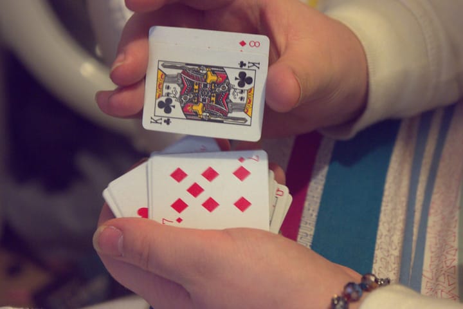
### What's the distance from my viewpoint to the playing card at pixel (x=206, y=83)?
About 341 mm

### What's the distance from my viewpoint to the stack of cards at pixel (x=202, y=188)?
About 332 mm

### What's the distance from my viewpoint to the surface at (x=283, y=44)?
About 341 mm

